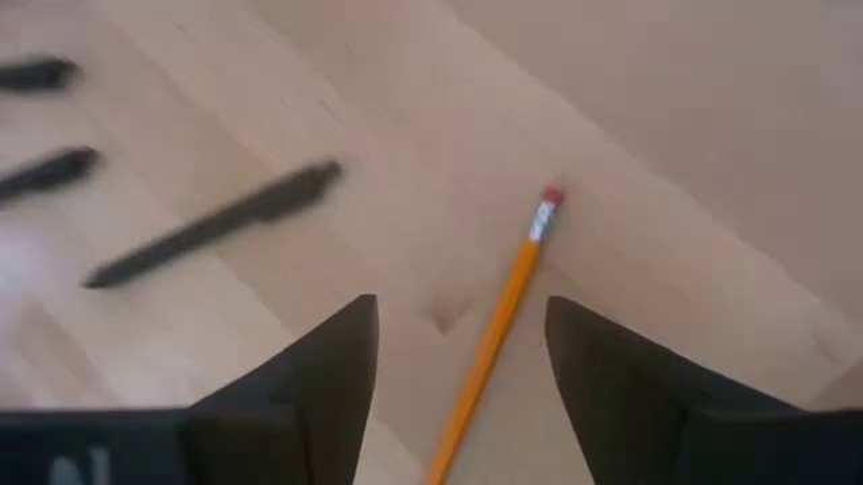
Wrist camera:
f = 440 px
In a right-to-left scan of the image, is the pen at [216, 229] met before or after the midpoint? after
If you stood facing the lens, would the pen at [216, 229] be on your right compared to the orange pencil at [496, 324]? yes
